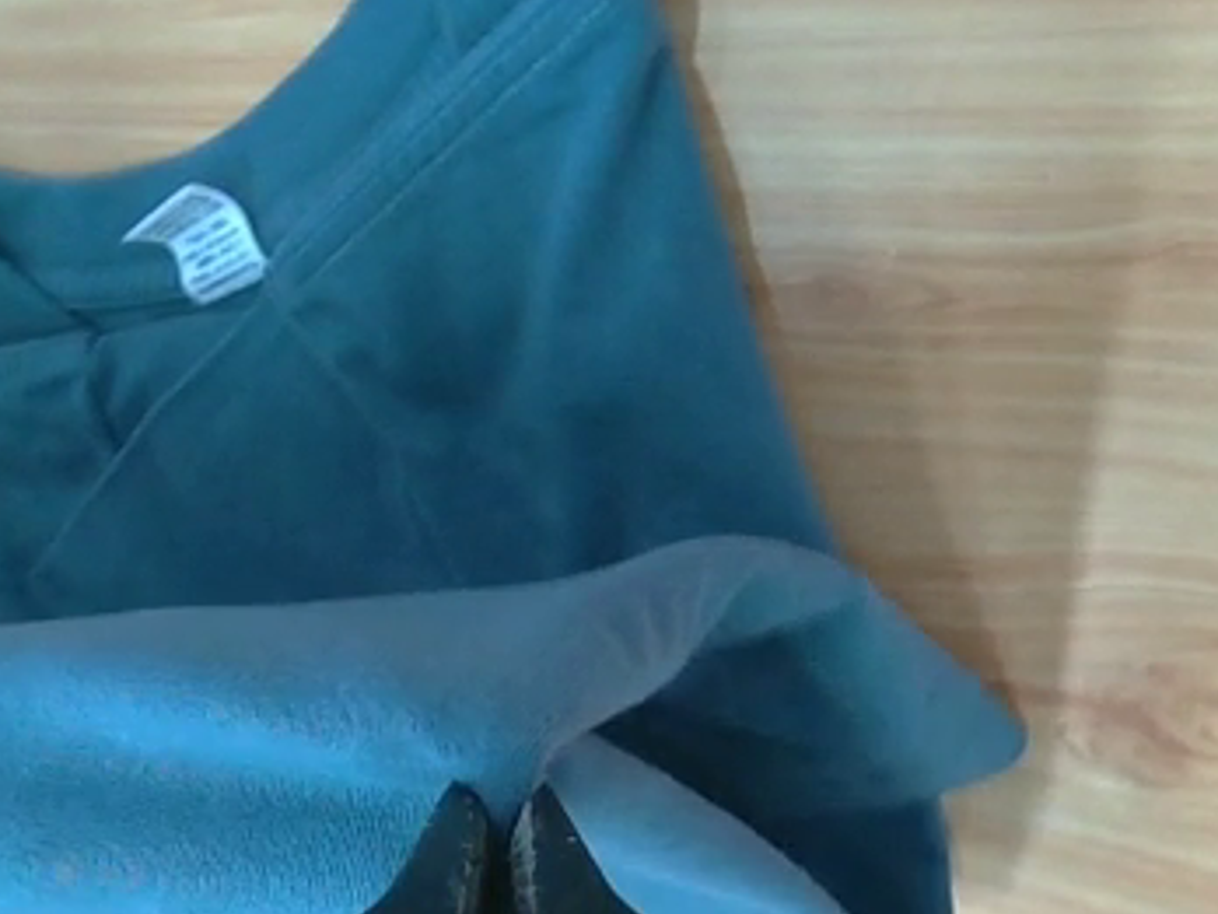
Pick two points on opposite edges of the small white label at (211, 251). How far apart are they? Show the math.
Actual size ≈ 2.6 cm
Endpoints: (165, 205), (246, 287)
Apparent size = √((246 - 165)² + (287 - 205)²) = 115 px
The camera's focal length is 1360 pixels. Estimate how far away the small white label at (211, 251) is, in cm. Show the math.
Distance = focal length × actual size / apparent size = 1360 × 2.6 / 115 = 30.7 cm
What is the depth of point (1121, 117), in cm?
22.5
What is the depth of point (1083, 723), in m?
0.267
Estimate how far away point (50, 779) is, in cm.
18.4
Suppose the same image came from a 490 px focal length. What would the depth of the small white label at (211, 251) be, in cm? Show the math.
Distance = focal length × actual size / apparent size = 490 × 2.6 / 115 = 11.1 cm
